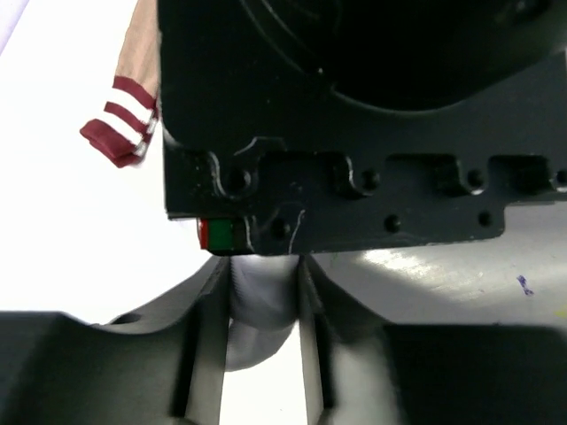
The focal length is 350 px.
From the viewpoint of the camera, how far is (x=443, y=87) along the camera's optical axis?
0.047 m

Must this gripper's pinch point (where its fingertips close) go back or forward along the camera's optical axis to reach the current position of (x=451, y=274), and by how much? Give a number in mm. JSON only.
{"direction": "back", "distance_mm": 25}

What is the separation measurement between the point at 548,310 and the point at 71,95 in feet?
1.365

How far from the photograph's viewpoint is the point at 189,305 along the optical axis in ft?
0.277

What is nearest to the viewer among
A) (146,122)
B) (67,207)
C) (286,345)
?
(286,345)

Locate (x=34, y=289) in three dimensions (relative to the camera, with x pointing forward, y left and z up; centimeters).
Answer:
(35.8, 25.9, -7.9)

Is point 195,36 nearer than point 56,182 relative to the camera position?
Yes

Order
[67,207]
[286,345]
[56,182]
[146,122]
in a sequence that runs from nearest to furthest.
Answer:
[286,345] < [146,122] < [67,207] < [56,182]

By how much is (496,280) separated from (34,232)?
0.431 meters

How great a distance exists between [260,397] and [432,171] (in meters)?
0.150

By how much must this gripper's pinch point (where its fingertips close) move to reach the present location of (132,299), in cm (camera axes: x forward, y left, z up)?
(9.5, 10.0, -4.3)

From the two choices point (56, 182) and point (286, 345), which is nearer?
point (286, 345)

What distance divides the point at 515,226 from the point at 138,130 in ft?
0.768

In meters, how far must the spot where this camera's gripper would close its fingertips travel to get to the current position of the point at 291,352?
0.049

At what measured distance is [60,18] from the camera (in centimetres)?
39.5

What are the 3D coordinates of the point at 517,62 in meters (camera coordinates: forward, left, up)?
(0.041, -0.028, 0.018)

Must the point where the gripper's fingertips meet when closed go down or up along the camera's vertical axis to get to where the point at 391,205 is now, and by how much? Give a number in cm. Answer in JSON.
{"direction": "up", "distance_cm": 1.9}

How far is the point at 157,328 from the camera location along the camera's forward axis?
6.4 cm

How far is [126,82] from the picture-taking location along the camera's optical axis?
0.875 feet

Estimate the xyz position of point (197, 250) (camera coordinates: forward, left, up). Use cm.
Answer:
(20.8, 5.1, -2.1)

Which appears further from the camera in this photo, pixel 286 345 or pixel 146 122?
pixel 146 122

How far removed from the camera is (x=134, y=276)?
246 mm

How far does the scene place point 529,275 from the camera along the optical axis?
110 mm

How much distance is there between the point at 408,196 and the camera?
0.200ft

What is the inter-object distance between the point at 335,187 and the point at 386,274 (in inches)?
3.62

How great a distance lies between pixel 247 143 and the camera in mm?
49

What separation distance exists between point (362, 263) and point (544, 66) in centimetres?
9.6
